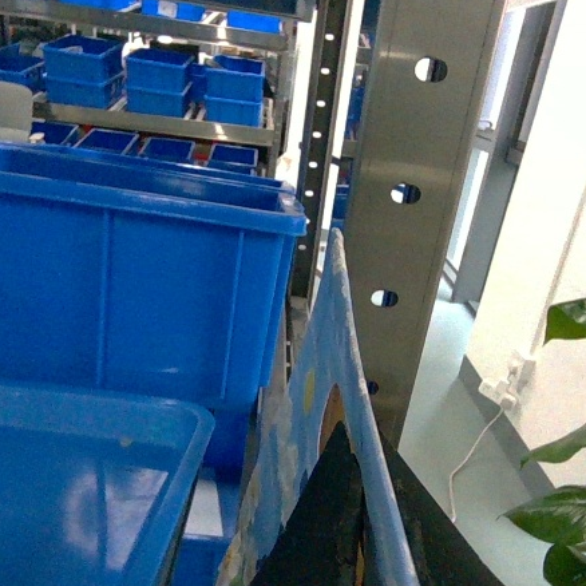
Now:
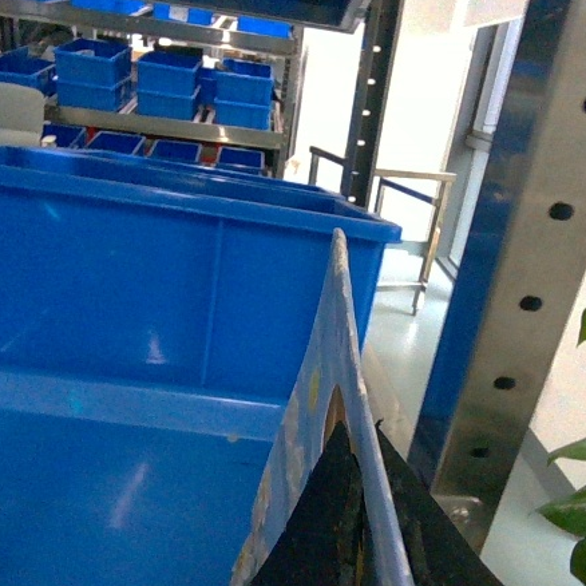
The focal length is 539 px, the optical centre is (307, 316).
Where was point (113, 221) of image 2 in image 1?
out of view
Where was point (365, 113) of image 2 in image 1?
[320, 104]
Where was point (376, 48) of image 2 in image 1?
[329, 36]
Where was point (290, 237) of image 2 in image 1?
[178, 226]
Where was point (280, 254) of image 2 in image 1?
[168, 244]
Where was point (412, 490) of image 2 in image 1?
on the gripper
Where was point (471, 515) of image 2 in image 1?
hidden
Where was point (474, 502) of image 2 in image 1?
hidden
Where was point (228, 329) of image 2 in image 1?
[117, 323]
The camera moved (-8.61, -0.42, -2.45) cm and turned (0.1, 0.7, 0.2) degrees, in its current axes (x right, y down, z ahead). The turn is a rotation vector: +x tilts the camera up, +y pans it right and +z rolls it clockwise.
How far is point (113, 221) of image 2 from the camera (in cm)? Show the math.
In image 1: out of view, so can't triangulate
Depth ≈ 40.0 cm
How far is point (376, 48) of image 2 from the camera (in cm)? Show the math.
In image 1: (329, 36)
Lens distortion: small
With the camera's turn undone = (329, 36) rotated by (-0.1, -0.7, -0.2) degrees = (321, 37)
Disparity in x = 321 - 376 = -55 px
Pixels from centre = 321 - 307 = 14 px
Depth = (focal length * move right - pixels from centre * move ahead) / disparity = (539 * (-8.61) - 14 * (-2.45)) / (-55) = (-4640.79 - (-34.3)) / (-55) = -4606.49 / (-55) = 83.8 cm
